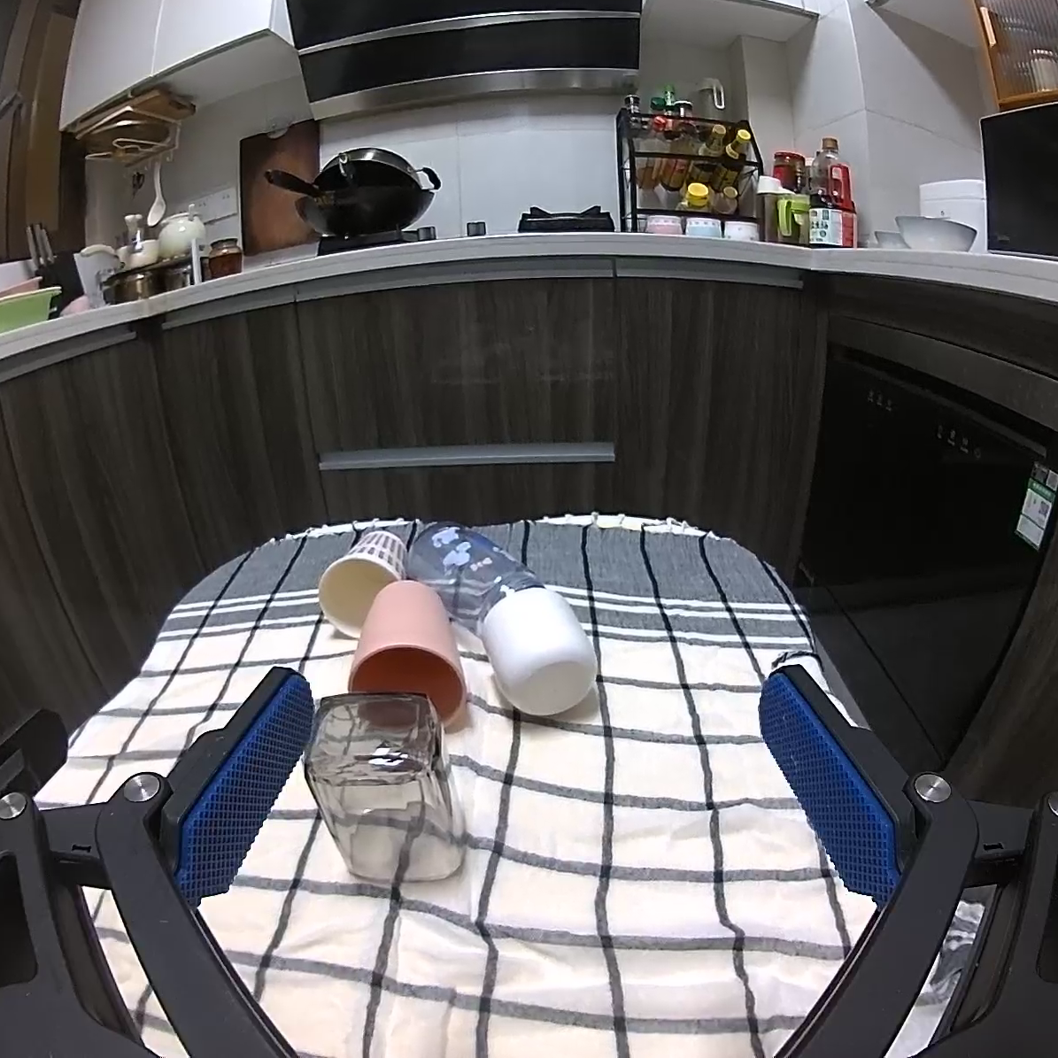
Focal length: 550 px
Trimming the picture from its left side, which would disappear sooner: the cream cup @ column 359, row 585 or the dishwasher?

the cream cup

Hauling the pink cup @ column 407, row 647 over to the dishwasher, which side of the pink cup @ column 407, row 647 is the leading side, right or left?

right

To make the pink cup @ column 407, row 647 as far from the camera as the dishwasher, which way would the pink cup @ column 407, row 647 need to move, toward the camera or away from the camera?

away from the camera

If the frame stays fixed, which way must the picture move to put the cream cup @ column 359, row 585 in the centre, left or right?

right

